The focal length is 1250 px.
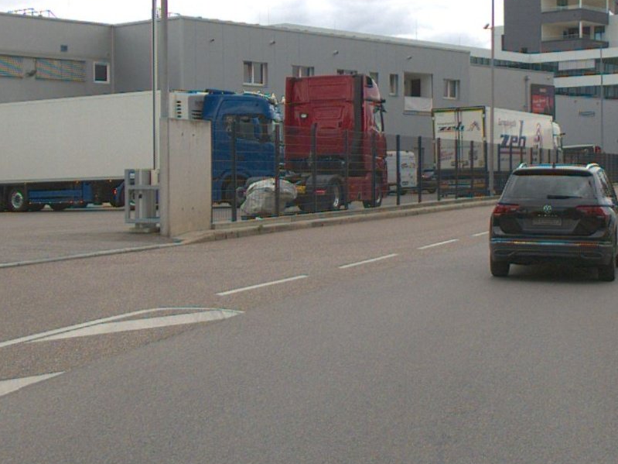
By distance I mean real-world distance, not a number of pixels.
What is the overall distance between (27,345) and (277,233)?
54.5 feet

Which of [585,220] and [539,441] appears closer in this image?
[539,441]

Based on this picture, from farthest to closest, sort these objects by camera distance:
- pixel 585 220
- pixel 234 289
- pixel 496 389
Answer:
pixel 585 220 → pixel 234 289 → pixel 496 389

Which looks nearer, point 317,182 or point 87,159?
point 317,182

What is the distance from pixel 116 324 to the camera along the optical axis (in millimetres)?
12200

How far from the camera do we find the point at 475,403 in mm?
8266

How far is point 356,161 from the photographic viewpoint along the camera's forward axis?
34746 millimetres

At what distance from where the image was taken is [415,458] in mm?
6744

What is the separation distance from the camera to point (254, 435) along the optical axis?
7.18 m

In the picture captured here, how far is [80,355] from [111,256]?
10329 millimetres

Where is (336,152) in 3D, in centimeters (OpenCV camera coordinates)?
(85, -227, 3753)

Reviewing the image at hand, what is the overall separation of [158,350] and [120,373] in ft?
4.30

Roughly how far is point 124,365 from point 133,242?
520 inches

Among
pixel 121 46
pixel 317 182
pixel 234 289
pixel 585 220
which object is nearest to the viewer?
pixel 234 289

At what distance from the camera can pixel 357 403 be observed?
814cm

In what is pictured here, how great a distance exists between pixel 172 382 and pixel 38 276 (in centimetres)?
835

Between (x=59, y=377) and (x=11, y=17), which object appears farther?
(x=11, y=17)

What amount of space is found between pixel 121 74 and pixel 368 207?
135ft

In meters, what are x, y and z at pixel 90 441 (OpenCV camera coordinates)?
(-1.22, 1.11, 7.05)

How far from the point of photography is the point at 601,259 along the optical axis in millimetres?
17079

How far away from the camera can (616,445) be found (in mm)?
7075

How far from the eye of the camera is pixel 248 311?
13745 mm

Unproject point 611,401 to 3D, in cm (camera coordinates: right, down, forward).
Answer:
(201, 107, 831)
